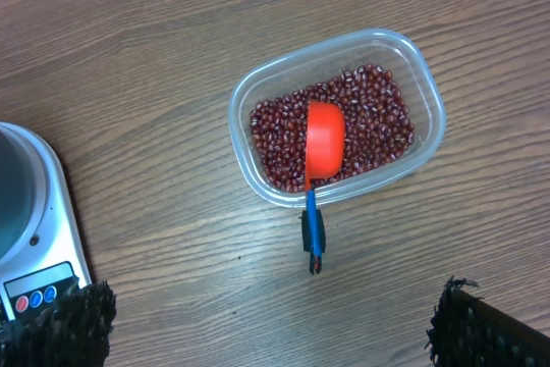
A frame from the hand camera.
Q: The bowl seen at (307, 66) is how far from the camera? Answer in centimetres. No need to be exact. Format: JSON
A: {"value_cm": 27}
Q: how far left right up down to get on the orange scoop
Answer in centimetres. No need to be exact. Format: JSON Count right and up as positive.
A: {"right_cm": 3, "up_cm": 0}
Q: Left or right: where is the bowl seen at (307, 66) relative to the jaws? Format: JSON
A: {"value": "right"}
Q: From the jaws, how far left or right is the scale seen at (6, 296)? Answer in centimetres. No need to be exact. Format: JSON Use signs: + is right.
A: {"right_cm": -25}
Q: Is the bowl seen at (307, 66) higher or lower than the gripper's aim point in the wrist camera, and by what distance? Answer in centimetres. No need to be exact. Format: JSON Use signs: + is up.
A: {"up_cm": 4}
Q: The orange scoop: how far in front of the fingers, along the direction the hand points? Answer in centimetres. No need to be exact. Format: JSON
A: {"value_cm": 17}
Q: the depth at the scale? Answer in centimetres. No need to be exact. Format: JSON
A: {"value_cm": 31}
